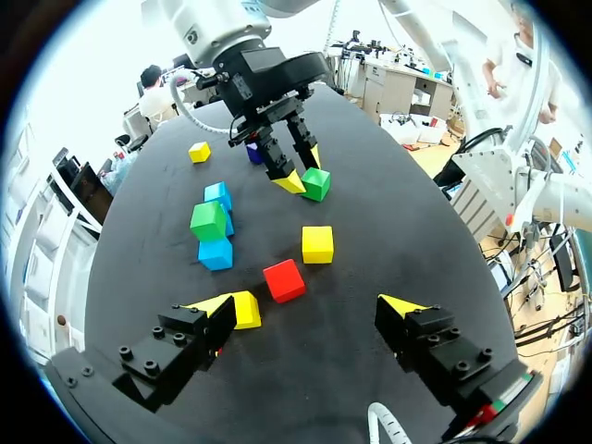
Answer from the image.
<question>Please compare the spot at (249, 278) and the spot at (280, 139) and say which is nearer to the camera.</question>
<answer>the spot at (249, 278)</answer>
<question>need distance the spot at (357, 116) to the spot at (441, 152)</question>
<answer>Close to 196.2 cm.</answer>
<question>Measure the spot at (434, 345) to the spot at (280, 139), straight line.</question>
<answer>I'd say 39.4 cm.</answer>
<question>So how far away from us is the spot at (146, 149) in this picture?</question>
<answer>Its depth is about 43.0 cm.</answer>
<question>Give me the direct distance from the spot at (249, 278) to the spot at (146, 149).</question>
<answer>That's roughly 58.5 cm.</answer>
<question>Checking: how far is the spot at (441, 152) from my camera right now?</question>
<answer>The camera is 167.8 cm from the spot at (441, 152).</answer>
